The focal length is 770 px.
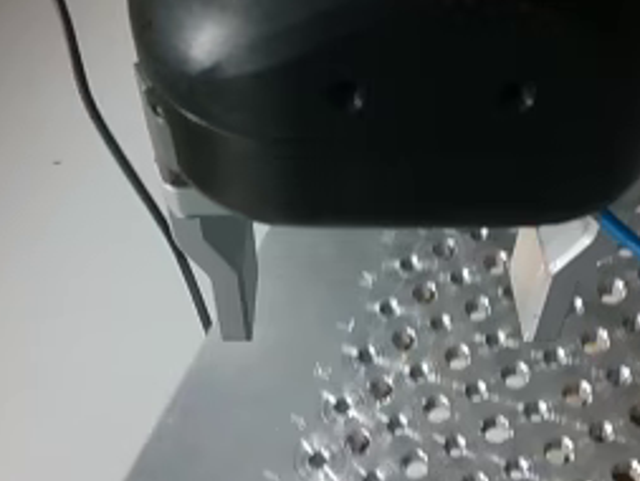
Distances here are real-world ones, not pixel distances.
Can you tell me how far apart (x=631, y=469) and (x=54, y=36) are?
5.460ft

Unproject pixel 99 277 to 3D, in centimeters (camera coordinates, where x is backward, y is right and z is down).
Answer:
(-124.0, -35.3, 5.9)

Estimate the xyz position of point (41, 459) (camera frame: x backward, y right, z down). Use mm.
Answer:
(-1077, -392, 309)

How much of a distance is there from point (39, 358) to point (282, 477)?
1022 millimetres

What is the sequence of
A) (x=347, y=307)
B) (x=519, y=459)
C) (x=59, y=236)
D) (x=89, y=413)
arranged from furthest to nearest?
(x=59, y=236), (x=89, y=413), (x=347, y=307), (x=519, y=459)

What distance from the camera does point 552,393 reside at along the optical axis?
0.24m

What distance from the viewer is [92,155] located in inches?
55.77

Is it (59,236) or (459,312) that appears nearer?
(459,312)

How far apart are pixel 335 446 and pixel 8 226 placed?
4.059 feet

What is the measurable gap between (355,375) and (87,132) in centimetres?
129.9

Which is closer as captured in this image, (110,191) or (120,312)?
(120,312)

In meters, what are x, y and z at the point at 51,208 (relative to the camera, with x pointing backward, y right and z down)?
(-1.360, -0.469, -0.055)

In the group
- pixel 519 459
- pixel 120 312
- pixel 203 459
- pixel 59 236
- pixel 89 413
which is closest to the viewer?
pixel 519 459

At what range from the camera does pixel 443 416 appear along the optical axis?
0.830 feet

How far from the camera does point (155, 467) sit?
0.861ft

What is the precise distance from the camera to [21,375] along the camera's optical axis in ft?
3.83

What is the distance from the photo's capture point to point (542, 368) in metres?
0.25

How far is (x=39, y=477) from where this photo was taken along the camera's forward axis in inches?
41.83

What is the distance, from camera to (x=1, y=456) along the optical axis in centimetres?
109.4

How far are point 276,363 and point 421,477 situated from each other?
0.07m

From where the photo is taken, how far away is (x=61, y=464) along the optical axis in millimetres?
1065

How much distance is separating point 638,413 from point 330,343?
105 mm

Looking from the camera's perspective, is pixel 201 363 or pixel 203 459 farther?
pixel 201 363
